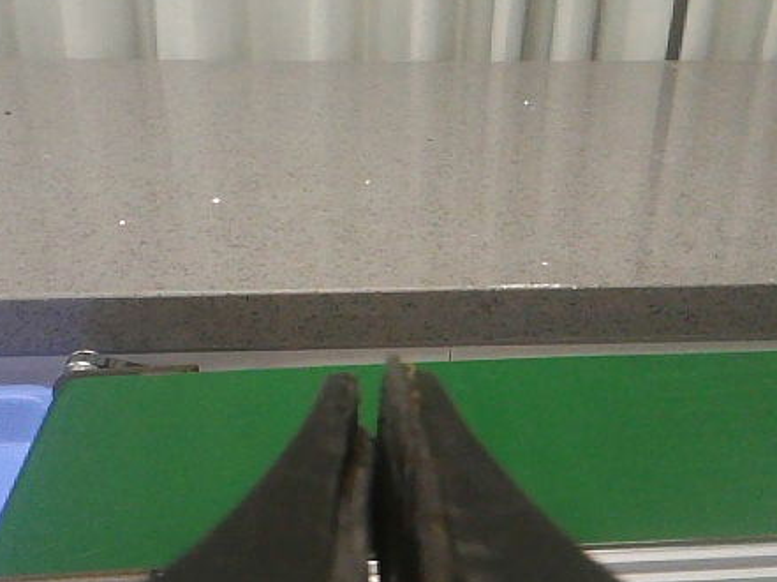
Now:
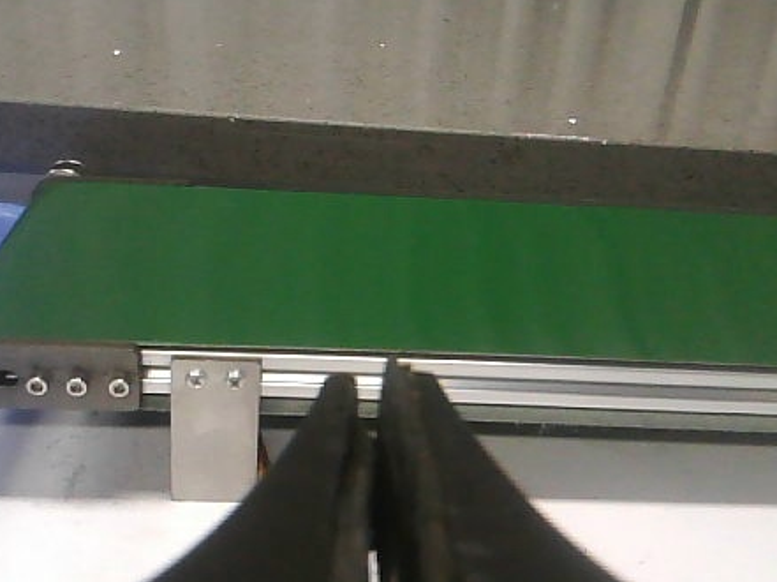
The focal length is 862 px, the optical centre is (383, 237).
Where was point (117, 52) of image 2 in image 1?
[122, 221]
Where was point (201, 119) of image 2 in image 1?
[202, 298]
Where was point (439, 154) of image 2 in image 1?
[423, 310]
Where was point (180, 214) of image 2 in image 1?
[187, 406]
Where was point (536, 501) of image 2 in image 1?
out of view
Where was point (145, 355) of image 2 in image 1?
hidden
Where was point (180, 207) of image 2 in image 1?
[187, 398]
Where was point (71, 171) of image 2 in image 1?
[86, 364]
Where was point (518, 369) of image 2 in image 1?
hidden
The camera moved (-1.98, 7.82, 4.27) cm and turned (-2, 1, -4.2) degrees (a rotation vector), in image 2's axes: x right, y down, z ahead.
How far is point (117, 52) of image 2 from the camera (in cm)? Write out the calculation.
Match in image 1: (122, 221)
Lens distortion: small
With the camera's turn undone = (122, 221) rotated by (2, -1, 4.2) degrees = (108, 171)
Parallax in y = 171 - 52 = 119 px
Pixels from centre = 171 - 237 = -66 px
Depth = (focal length * move down - pixels from centre * move ahead) / parallax = (862 * 7.82 - (-66) * 4.27) / 119 = (6740.84 - (-281.82)) / 119 = 7022.66 / 119 = 59.0 cm
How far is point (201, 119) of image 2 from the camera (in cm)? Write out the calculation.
Match in image 1: (202, 298)
Lens distortion: small
With the camera's turn undone = (202, 298) rotated by (2, -1, 4.2) degrees = (184, 254)
Parallax in y = 254 - 119 = 135 px
Pixels from centre = 254 - 237 = 17 px
Depth = (focal length * move down - pixels from centre * move ahead) / parallax = (862 * 7.82 - 17 * 4.27) / 135 = (6740.84 - 72.59) / 135 = 6668.25 / 135 = 49.4 cm
